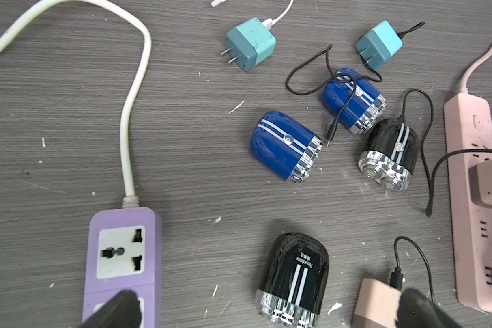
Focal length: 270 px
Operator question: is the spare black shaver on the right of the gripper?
Yes.

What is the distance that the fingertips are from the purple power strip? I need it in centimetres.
Roughly 16.0 cm.

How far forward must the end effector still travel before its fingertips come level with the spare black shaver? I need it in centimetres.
Roughly 9.6 cm.

